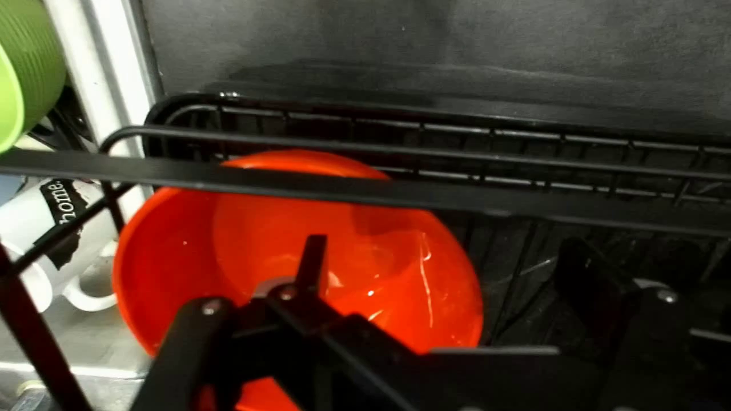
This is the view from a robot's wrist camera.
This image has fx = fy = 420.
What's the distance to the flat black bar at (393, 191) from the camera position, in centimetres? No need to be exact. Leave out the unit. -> 10
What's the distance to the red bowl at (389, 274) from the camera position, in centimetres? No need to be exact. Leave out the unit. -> 20
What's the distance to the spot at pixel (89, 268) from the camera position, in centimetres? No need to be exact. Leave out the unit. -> 38
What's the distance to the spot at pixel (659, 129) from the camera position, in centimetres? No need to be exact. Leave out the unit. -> 16
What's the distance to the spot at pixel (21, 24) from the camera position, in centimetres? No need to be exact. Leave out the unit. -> 27
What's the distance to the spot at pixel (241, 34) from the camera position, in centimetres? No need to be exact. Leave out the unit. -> 20
